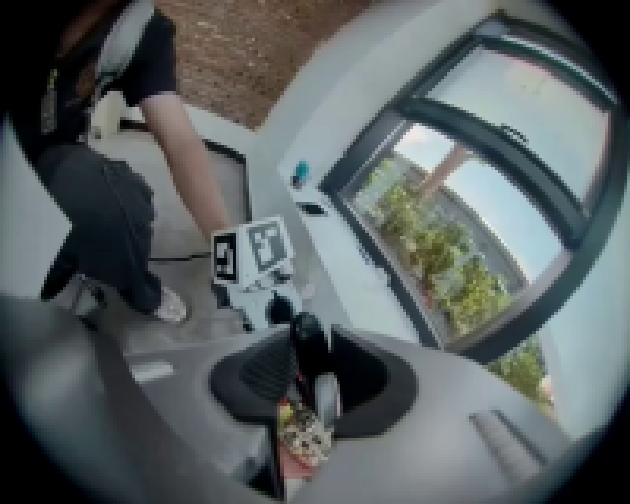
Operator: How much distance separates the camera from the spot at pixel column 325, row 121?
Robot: 51.2 cm
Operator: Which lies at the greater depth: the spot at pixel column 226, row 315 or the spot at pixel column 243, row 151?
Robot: the spot at pixel column 243, row 151
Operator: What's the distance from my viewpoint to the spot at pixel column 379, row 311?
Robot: 35.8 cm
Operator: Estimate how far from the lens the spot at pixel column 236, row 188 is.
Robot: 101.6 cm
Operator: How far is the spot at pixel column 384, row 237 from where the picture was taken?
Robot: 60.8 cm
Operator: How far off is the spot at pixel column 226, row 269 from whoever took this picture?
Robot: 14.6 cm
